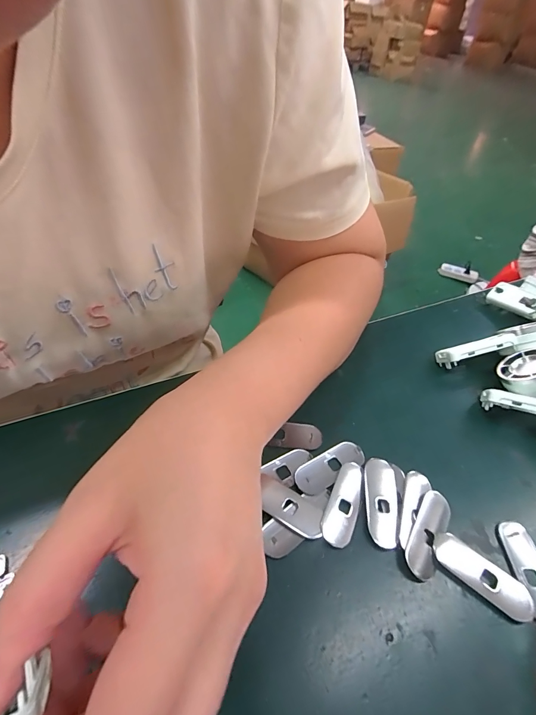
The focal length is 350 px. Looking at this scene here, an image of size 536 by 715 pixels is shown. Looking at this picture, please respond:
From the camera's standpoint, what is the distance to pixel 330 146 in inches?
8.26

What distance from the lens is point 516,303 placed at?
332mm

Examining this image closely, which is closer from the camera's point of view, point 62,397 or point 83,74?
point 83,74

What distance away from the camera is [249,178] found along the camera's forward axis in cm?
20.8

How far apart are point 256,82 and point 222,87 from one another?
0.67 inches

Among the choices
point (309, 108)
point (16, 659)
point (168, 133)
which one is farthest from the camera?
point (309, 108)

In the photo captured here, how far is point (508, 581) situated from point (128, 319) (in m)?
0.259

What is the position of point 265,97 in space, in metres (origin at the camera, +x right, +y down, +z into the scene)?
(-0.001, -0.132, 0.179)

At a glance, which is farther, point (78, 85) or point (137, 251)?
point (137, 251)

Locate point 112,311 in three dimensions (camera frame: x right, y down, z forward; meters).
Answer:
(-0.095, -0.028, 0.214)

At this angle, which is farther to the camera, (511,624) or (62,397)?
(62,397)

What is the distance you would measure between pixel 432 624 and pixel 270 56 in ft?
0.941

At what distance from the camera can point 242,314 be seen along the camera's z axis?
20.74 inches

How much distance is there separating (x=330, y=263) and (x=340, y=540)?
18.4 cm

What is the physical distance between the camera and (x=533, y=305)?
31.3 cm

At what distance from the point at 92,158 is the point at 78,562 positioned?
17.0 cm

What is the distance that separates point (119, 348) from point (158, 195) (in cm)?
10.5

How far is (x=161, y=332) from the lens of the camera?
0.246m

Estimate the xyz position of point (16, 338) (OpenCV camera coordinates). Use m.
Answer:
(-0.135, -0.010, 0.189)

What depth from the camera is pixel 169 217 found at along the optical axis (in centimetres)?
19.7

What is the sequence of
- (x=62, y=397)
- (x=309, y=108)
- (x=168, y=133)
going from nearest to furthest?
(x=168, y=133)
(x=309, y=108)
(x=62, y=397)

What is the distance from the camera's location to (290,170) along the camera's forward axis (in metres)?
0.210

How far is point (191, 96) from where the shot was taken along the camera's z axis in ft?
0.541
